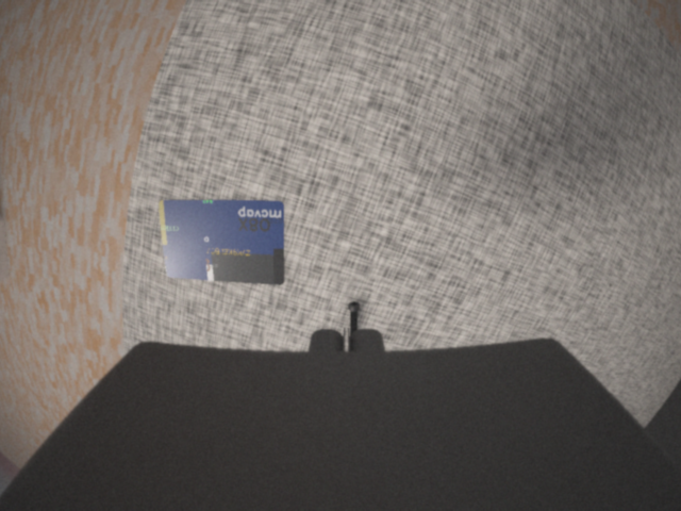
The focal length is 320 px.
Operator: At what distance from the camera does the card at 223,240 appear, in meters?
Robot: Looks like 0.191 meters.
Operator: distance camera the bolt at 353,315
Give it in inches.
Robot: It's 7.9 inches away.
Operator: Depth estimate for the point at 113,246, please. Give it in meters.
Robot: Approximately 0.926 meters.
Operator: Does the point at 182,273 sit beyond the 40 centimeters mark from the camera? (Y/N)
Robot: N
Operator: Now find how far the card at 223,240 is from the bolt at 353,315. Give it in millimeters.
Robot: ~96 millimeters
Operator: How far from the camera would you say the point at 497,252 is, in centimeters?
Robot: 19.3 centimeters from the camera.
